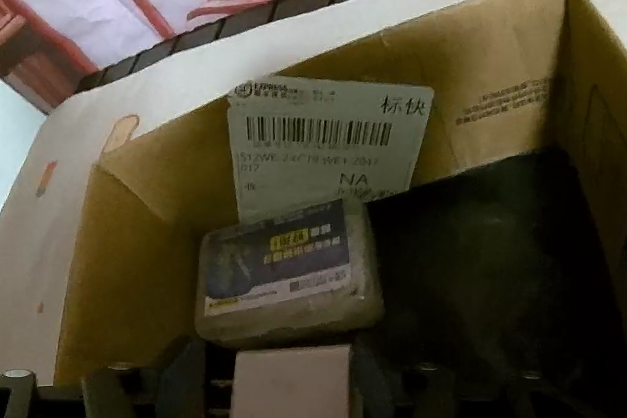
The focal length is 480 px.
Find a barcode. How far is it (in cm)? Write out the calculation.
Position in the image: (319, 132)
Edge pixels: (247, 129), (389, 137)
Span in the image = sqrt((389 - 247)^2 + (137 - 129)^2) = 142 px
Physical span ≈ 5.6 cm
Distance from the camera = focal length * physical span / span in the image = 480 * 5.6 / 142 = 18.9 cm
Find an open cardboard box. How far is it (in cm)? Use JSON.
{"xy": [610, 144], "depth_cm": 12.3}
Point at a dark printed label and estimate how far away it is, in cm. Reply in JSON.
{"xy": [291, 281], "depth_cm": 19.2}
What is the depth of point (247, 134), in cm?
18.4
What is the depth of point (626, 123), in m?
0.107
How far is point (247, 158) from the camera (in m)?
0.195
